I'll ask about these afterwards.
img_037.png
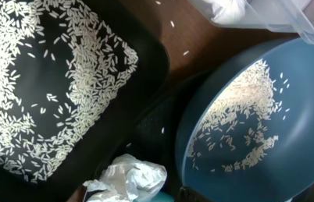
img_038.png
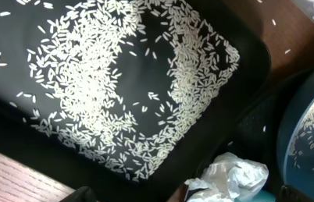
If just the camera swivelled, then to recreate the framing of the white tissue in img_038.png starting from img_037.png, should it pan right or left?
Left.
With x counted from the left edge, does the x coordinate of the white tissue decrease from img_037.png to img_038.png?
No.
